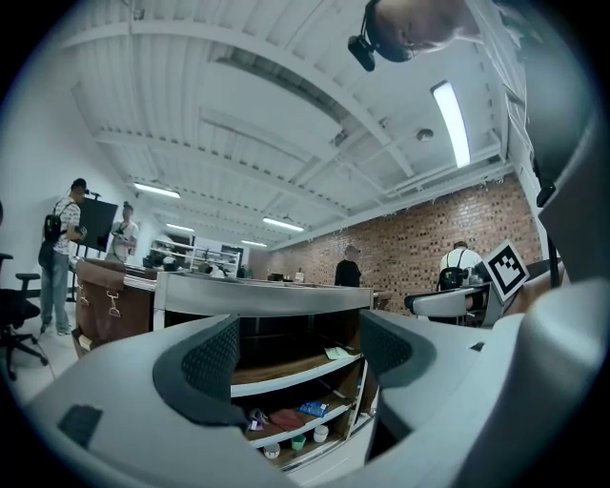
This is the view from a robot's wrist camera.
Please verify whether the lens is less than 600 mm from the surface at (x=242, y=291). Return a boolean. True
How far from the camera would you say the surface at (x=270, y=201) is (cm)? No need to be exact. Approx. 365 cm
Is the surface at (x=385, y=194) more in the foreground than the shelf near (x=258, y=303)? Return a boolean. False
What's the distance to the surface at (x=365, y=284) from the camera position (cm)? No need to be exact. Approx. 294 cm
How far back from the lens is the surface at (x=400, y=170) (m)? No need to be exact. Approx. 2.05 m
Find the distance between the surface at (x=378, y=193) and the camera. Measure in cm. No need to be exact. Approx. 269 cm
